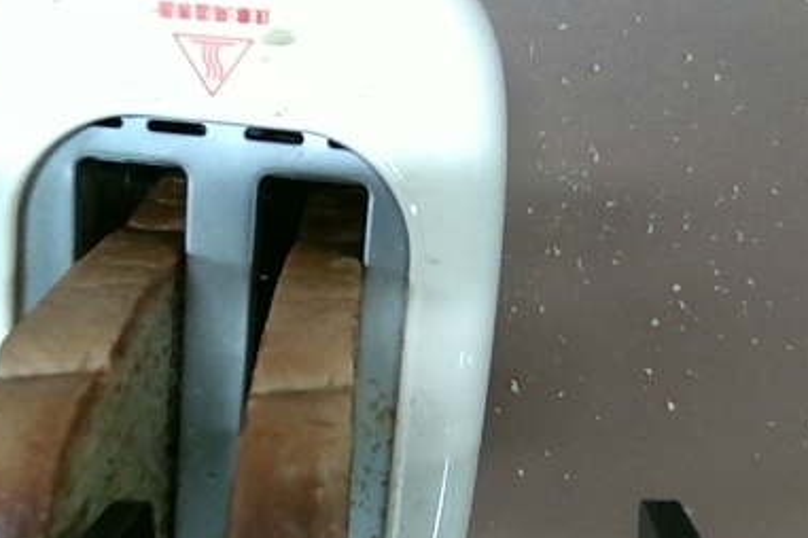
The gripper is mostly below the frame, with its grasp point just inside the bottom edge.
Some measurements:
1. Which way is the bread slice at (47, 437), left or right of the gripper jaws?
left
